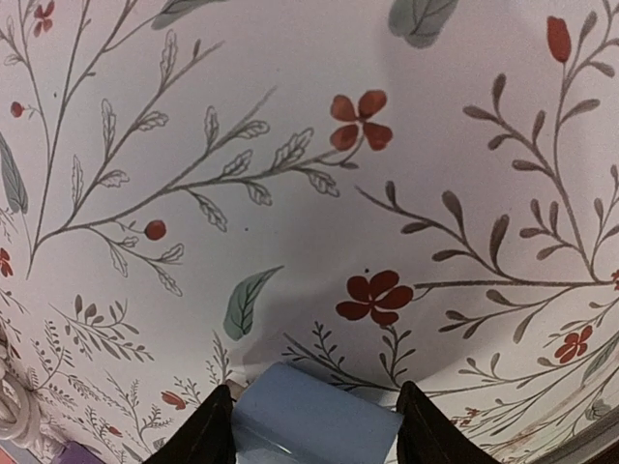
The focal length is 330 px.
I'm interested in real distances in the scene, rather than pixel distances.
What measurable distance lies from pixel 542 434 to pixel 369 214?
0.453 feet

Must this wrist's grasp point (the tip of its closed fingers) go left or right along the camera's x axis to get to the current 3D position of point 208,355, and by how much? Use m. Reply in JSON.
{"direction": "left", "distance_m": 0.036}

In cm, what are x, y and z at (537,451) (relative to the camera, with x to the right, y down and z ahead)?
(11.3, 11.1, 11.2)

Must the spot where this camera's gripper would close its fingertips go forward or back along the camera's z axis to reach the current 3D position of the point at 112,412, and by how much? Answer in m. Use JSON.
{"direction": "forward", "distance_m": 0.043}

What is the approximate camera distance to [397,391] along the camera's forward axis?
0.099 meters

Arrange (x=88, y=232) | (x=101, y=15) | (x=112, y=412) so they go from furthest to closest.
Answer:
(x=112, y=412)
(x=88, y=232)
(x=101, y=15)

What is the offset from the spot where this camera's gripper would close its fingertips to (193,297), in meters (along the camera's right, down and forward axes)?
(-0.036, -0.032, 0.001)

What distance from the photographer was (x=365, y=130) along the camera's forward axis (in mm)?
70

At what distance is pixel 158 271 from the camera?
0.302 ft

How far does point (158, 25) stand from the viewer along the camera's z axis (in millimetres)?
65

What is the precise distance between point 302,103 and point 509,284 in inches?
2.84

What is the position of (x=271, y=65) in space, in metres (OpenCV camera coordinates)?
(-0.009, -0.036, 0.067)

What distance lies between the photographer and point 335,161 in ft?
0.241

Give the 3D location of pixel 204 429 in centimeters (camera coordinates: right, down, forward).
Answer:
(-2.6, 4.8, 6.7)

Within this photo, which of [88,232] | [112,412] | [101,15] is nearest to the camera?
[101,15]

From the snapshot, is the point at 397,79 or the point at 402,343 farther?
the point at 402,343

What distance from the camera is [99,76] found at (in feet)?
0.233

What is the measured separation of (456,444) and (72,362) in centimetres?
16.5

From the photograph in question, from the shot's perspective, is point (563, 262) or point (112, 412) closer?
point (563, 262)

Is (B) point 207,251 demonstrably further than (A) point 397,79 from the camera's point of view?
Yes

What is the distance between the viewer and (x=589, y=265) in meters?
0.074

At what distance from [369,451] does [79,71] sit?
131 mm

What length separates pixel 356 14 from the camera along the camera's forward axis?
0.197ft

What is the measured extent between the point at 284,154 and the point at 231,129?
0.014 meters

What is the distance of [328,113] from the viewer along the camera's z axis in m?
0.070

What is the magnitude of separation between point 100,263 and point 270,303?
0.060 m

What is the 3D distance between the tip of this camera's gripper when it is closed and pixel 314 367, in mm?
11
